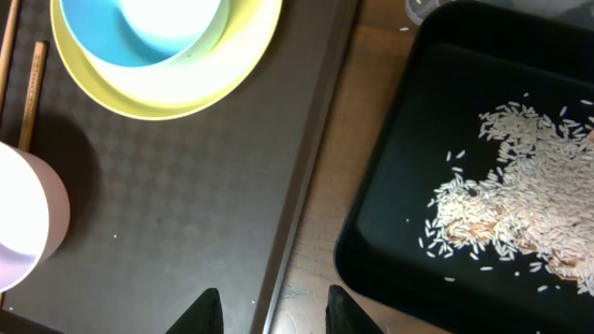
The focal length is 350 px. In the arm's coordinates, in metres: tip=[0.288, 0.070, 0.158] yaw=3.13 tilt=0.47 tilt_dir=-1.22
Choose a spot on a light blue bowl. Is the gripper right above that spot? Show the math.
Light blue bowl: at (109, 26)
Spot straight below the gripper: (308, 238)
Error right in the picture ≈ -0.150 m
Error up in the picture ≈ 0.160 m
Picture right, in the arm's axes = (cos(yaw), sin(yaw)) = (cos(3.13), sin(3.13)) = (-1.000, 0.012)
Picture up, in the arm's axes = (-sin(yaw), cos(yaw)) = (-0.012, -1.000)
Move = error right × picture right + error up × picture up = -0.150 × (-1.000, 0.012) + 0.160 × (-0.012, -1.000) = (0.148, -0.162) m
Goal = tip + move = (0.288, 0.070) + (0.148, -0.162) = (0.436, -0.092) m
Length of the move = √(0.148² + (-0.162)²) = 0.219 m
Lined up (within 0.02 m)? 0.219 ≥ 0.02, so no
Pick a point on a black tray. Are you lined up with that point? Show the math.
Black tray: at (492, 53)
Spot straight below the gripper: (308, 238)
Error right in the picture ≈ 0.123 m
Error up in the picture ≈ 0.127 m
Picture right, in the arm's axes = (cos(yaw), sin(yaw)) = (cos(3.13), sin(3.13)) = (-1.000, 0.012)
Picture up, in the arm's axes = (-sin(yaw), cos(yaw)) = (-0.012, -1.000)
Move = error right × picture right + error up × picture up = 0.123 × (-1.000, 0.012) + 0.127 × (-0.012, -1.000) = (-0.125, -0.126) m
Goal = tip + move = (0.288, 0.070) + (-0.125, -0.126) = (0.163, -0.056) m
Length of the move = √((-0.125)² + (-0.126)²) = 0.177 m
Lined up (within 0.02 m)? 0.177 ≥ 0.02, so no
